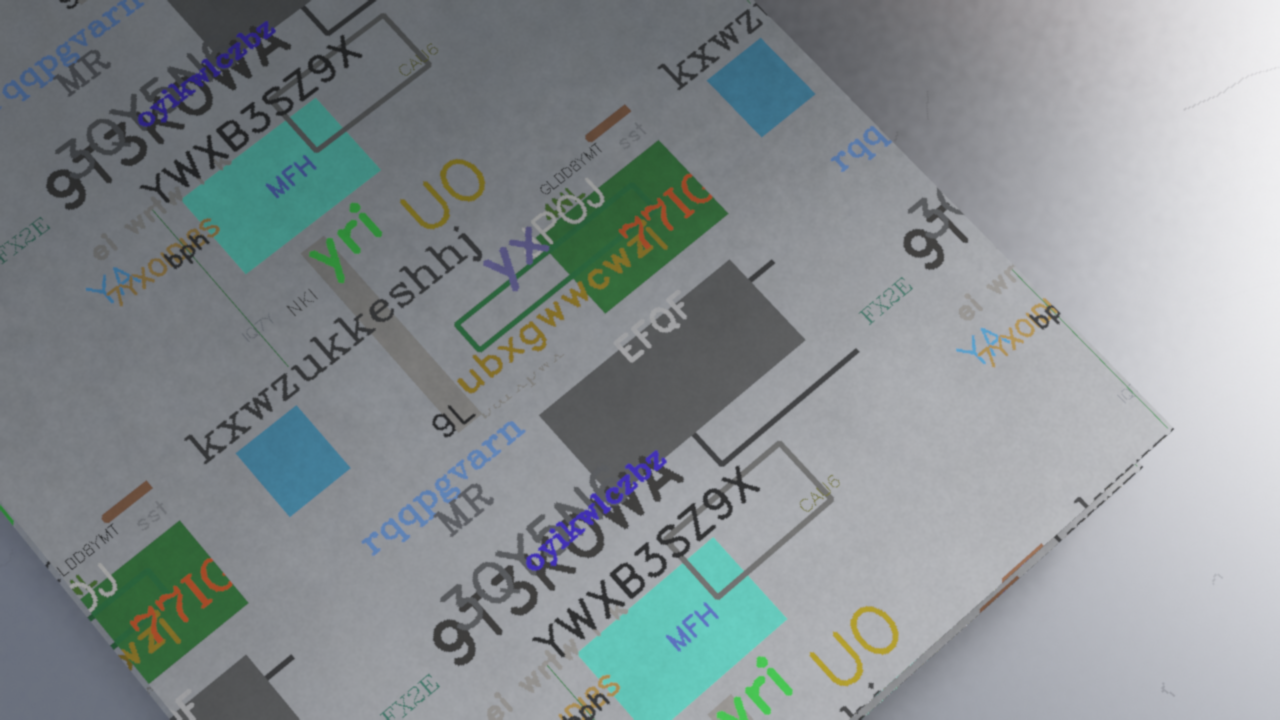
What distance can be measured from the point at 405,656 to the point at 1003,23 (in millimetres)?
182

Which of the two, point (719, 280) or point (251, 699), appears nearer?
point (251, 699)

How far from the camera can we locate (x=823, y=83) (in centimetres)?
43.6

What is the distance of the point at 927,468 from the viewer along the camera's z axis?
1.351 ft

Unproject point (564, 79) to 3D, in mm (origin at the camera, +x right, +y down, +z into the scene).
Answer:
(-14, -53, 435)

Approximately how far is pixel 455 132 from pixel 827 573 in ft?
0.357

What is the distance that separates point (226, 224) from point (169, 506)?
0.055m

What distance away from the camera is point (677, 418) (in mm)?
414

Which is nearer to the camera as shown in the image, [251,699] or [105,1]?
[251,699]

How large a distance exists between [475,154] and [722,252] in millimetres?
50

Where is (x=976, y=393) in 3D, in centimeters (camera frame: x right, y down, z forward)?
(6.1, 0.6, 41.7)

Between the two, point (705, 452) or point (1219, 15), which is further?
point (1219, 15)

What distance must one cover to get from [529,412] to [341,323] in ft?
0.126

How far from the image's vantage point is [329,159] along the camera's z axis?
0.429 meters

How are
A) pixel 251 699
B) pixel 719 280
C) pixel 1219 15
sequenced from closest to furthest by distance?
pixel 251 699, pixel 719 280, pixel 1219 15

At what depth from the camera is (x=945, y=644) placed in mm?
428

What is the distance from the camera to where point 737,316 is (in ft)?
1.380

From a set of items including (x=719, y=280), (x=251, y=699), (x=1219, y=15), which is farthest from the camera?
(x=1219, y=15)

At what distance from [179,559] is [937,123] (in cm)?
17.4

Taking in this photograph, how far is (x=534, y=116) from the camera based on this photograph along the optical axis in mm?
433

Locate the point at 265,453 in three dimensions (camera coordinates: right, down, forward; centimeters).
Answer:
(-6.7, 1.7, 41.1)

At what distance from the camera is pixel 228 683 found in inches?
15.63

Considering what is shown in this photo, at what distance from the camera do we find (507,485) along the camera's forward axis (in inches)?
16.12
